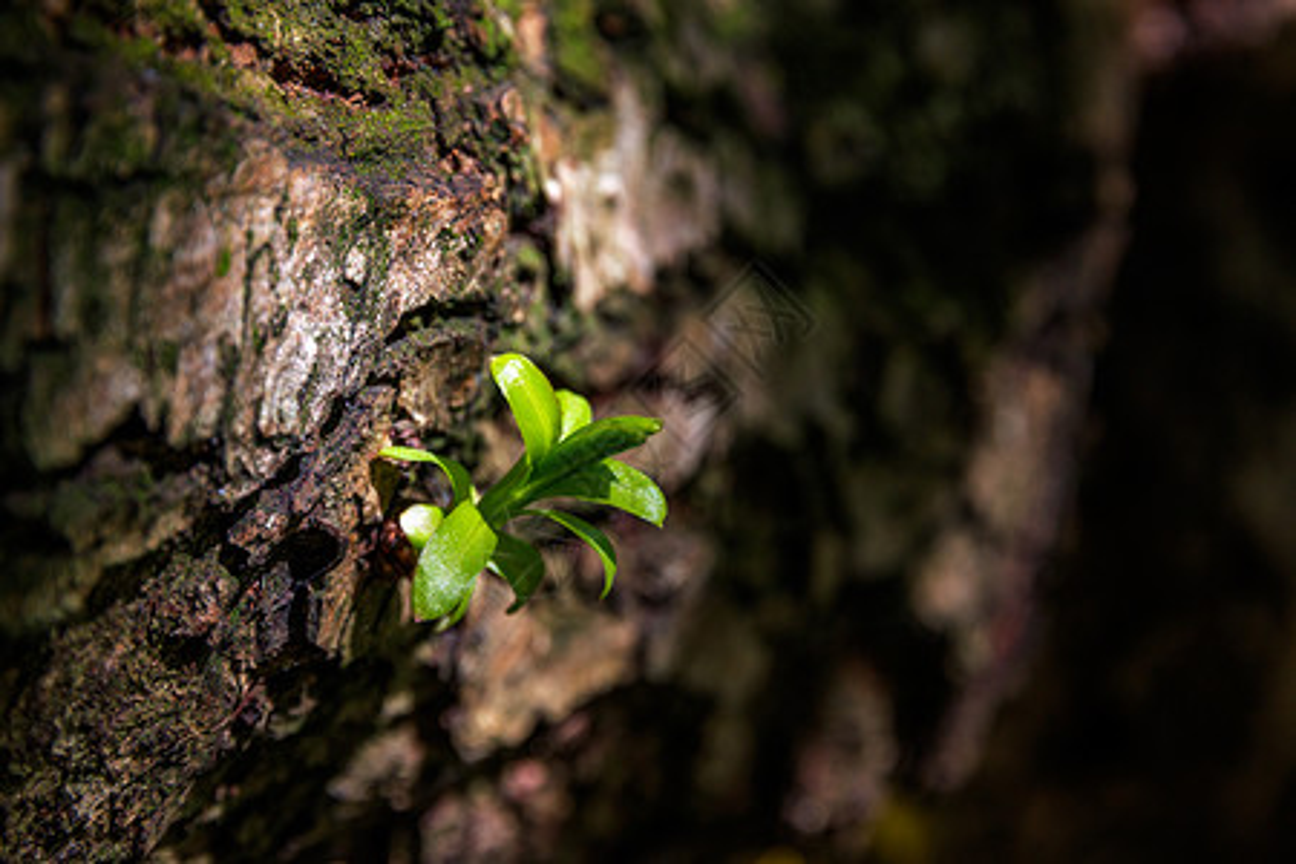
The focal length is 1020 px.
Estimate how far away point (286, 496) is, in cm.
15.3
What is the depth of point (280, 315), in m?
0.148
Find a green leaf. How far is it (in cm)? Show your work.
Location: (614, 491)
Edges: (551, 485), (663, 499)
Size in pixels = sqrt((663 - 551)^2 + (499 - 485)^2) = 113 px
Real size: about 1.8 cm
Depth = focal length * real size / size in pixels = 1020 * 1.8 / 113 = 16.2 cm
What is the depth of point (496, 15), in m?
0.188
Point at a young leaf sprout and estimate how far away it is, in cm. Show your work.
Location: (519, 491)
Edges: (416, 588), (655, 419)
Size in pixels = sqrt((655 - 416)^2 + (588 - 419)^2) = 293 px
Real size: about 4.6 cm
Depth = focal length * real size / size in pixels = 1020 * 4.6 / 293 = 16.0 cm
